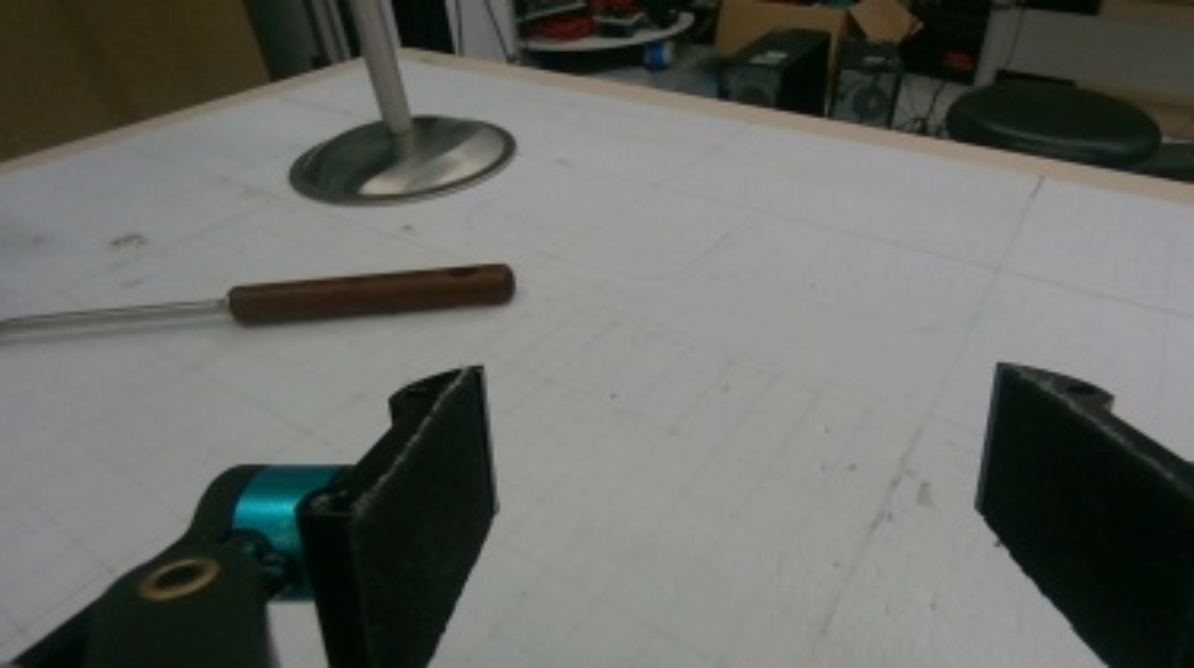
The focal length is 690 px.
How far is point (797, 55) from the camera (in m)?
1.69
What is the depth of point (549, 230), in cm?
38.1
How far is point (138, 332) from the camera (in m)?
0.31
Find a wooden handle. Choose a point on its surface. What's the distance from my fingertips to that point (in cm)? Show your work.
Where the fingertips would meet: at (720, 421), depth ~ 11.2 cm
Wooden handle: at (476, 284), depth ~ 31.4 cm
Ahead = object depth - fingertip depth = 31.4 - 11.2 = 20.2 cm
Right of the fingertips ~ -9.5 cm
Down from the fingertips ~ -5.0 cm
Straight-line distance = sqrt(ahead**2 + right**2 + down**2) = sqrt(20.2**2 + (-9.5)**2 + (-5.0)**2) = 22.9 cm
